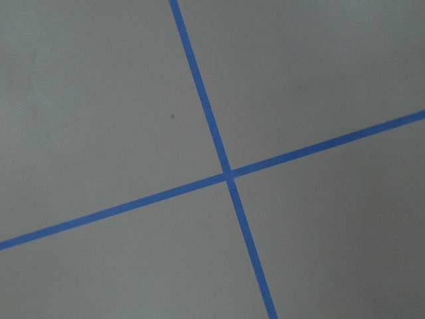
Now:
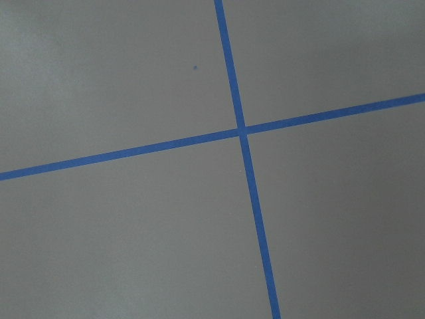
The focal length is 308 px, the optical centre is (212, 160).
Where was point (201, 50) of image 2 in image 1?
[177, 98]
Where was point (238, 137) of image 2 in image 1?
[225, 182]
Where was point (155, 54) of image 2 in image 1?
[130, 107]
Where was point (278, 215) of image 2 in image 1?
[277, 258]
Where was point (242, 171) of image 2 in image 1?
[233, 217]
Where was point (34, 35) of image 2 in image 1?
[6, 102]
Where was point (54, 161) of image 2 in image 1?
[39, 229]
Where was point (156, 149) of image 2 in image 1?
[142, 204]
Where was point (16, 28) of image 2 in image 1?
out of view
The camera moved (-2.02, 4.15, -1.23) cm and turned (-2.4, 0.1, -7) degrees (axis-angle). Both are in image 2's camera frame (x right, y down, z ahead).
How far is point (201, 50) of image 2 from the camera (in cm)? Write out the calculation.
Match in image 1: (177, 98)
Lens distortion: small
Without the rotation = (177, 98) rotated by (2.4, -0.1, 7) degrees = (185, 81)
Disparity in y = 81 - 50 = 31 px
Pixels from centre = 81 - 160 = -79 px
Depth = (focal length * move down - pixels from centre * move ahead) / disparity = (308 * 4.15 - (-79) * (-1.23)) / 31 = (1278.2 - 97.17) / 31 = 1181.03 / 31 = 38.1 cm
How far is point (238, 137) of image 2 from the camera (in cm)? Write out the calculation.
Match in image 1: (225, 182)
Lens distortion: small
Without the rotation = (225, 182) rotated by (2.4, -0.1, 7) degrees = (222, 170)
Disparity in y = 170 - 137 = 33 px
Pixels from centre = 170 - 160 = 10 px
Depth = (focal length * move down - pixels from centre * move ahead) / disparity = (308 * 4.15 - 10 * (-1.23)) / 33 = (1278.2 - (-12.3)) / 33 = 1290.5 / 33 = 39.1 cm
